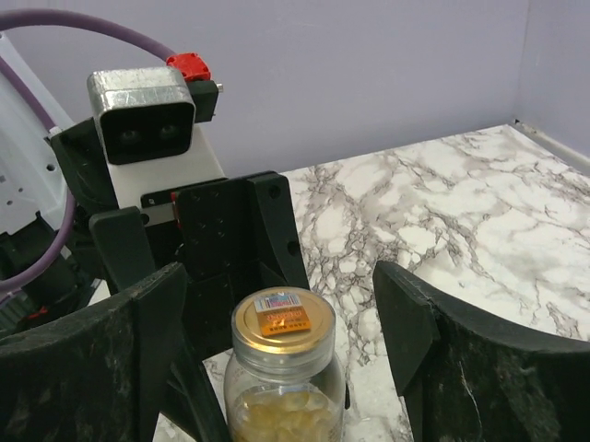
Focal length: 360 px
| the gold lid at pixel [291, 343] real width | 38 mm |
